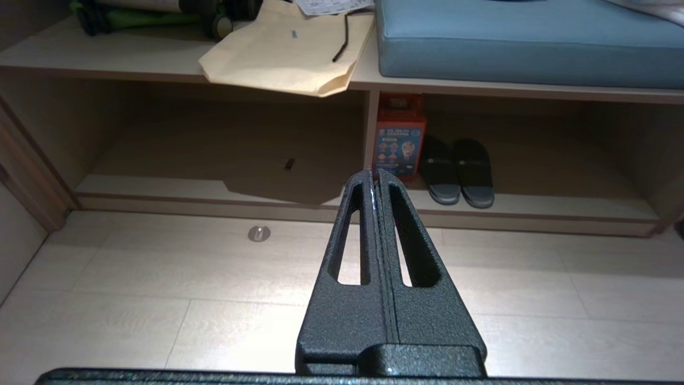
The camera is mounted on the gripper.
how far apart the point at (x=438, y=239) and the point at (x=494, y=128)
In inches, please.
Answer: Approx. 19.2 in.
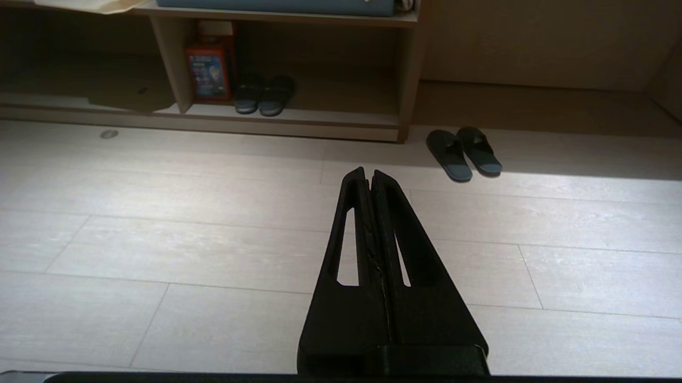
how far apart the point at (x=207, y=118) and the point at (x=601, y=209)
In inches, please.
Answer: Approx. 53.3 in.
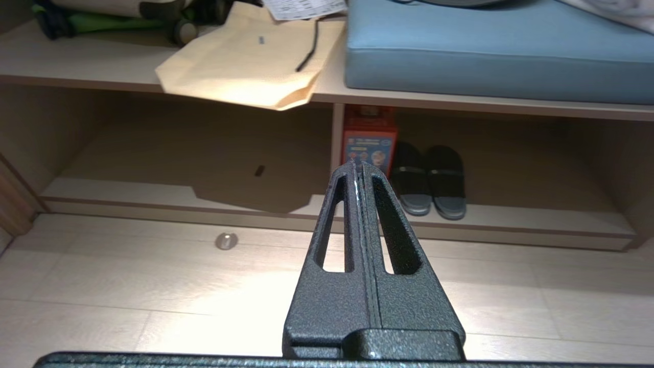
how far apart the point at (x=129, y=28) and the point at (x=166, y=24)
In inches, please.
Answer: Approx. 6.5 in.
